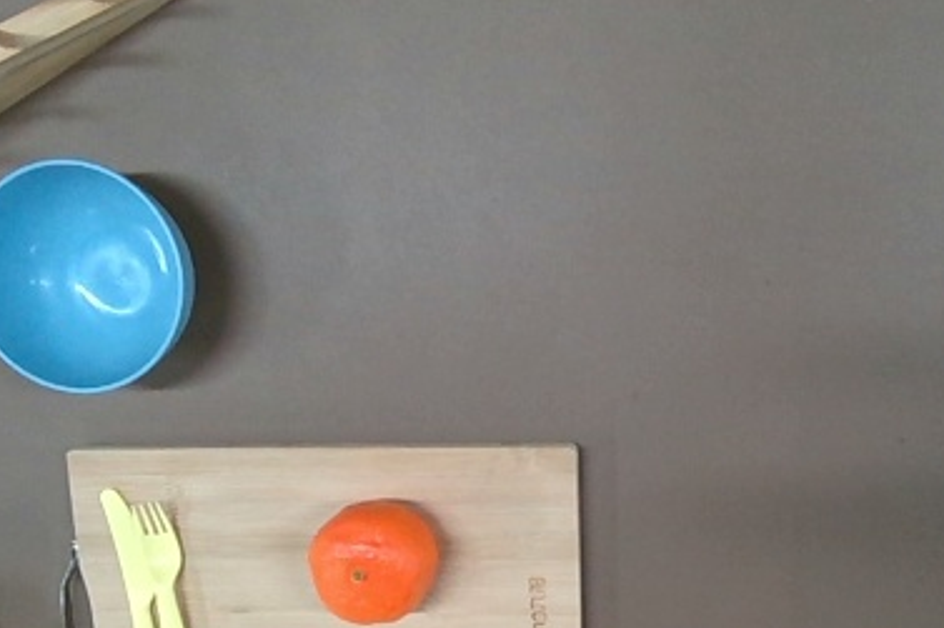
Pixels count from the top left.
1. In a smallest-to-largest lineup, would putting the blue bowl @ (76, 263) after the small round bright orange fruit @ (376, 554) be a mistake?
no
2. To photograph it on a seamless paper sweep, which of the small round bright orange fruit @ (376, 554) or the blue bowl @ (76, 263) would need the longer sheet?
the blue bowl
